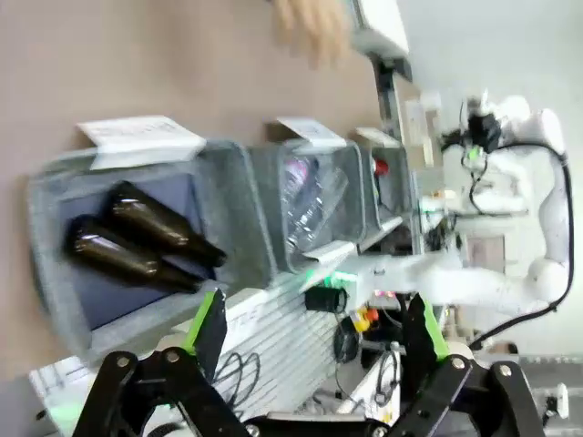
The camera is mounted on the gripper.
From the viewpoint of this photo, the brown bottle located at 134,213 is 363 mm away.
The brown bottle located at 134,213 is approximately 54 mm in width.
